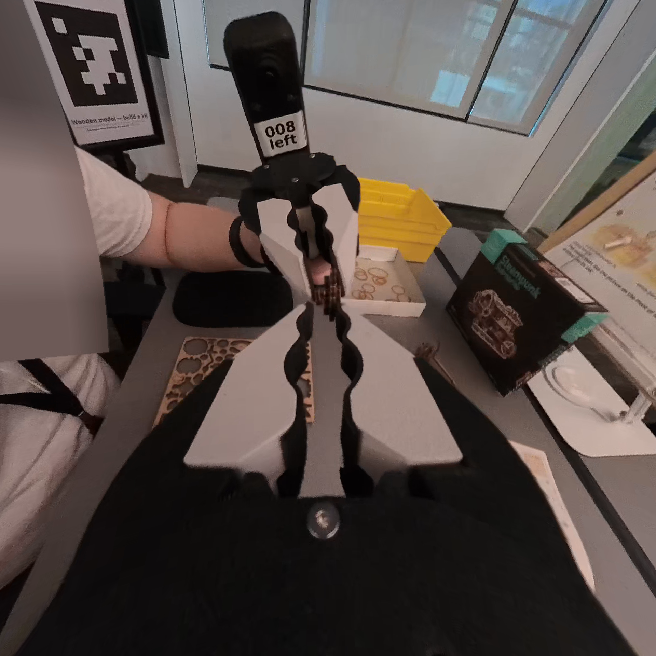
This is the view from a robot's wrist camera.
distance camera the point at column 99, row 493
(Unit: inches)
Close to 10.3 inches.
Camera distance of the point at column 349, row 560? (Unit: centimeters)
It's 4.5 centimeters away.
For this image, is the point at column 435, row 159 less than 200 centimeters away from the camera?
No
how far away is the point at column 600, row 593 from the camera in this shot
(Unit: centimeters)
I'd estimate 27.5 centimeters.
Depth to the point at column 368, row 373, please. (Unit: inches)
Around 3.5 inches.
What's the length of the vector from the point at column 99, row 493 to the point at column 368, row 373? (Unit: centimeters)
It's about 32.0 centimeters.
